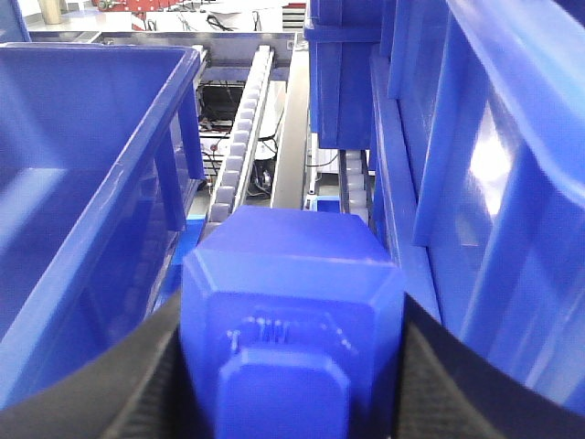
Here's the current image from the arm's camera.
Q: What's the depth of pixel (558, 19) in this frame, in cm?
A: 10.8 centimetres
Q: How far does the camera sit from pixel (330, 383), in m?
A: 0.078 metres
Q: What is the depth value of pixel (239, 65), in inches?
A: 40.5 inches
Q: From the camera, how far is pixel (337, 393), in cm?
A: 7.8 centimetres
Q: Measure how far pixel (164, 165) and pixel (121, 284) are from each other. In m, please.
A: 0.131 metres
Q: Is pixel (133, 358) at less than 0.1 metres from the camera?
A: yes
